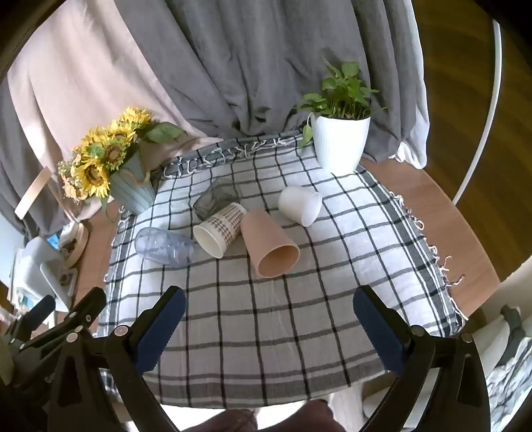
In reality, the patterned paper cup @ [216, 233] is 6.0 centimeters wide.
distance from the tan cup @ [257, 234] to the checked cloth @ [252, 341] is roughly 16.9 centimeters
At full length, the patterned paper cup @ [216, 233] measures close to 10.9 centimeters.
From the image, the width of the tan cup @ [257, 234] is estimated at 6.7 centimeters.
The real-world length of the tan cup @ [257, 234] comes to approximately 11.9 centimeters.
